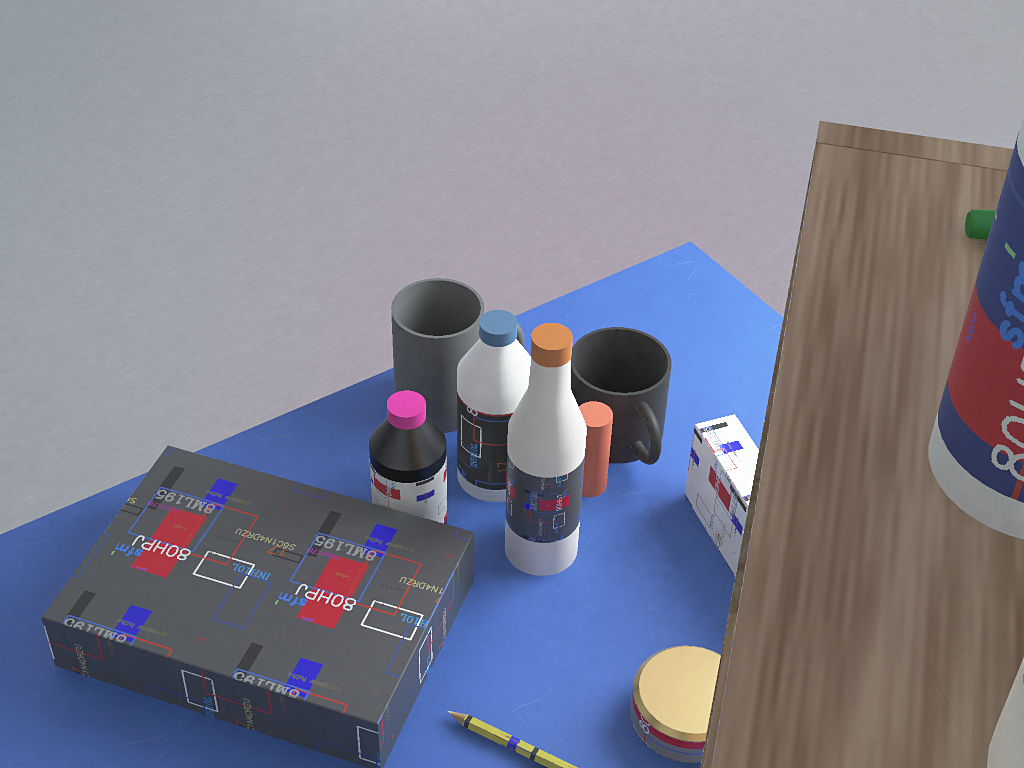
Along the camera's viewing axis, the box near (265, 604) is 1150 mm out.
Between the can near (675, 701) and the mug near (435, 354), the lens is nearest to the can.
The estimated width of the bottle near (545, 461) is 58 mm.
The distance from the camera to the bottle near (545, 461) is 1164 mm.
